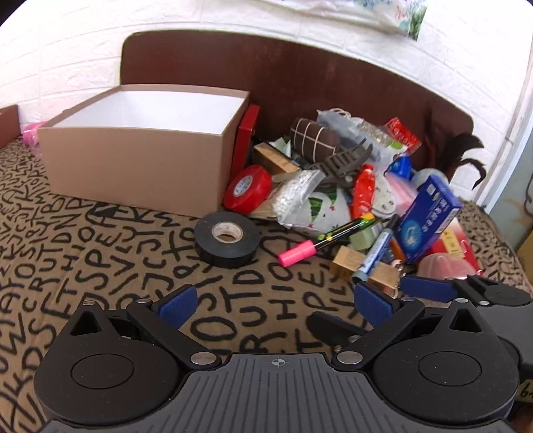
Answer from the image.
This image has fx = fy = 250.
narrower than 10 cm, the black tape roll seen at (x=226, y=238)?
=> Yes.
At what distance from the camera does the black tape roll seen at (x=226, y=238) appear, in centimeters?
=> 29.8 cm.
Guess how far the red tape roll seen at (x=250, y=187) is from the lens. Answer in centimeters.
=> 32.6 cm.
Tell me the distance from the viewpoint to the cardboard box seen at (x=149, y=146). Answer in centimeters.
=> 25.2 cm.
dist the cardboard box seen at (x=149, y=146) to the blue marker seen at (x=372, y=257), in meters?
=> 0.289 m.
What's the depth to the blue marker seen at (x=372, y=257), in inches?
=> 10.6 in.
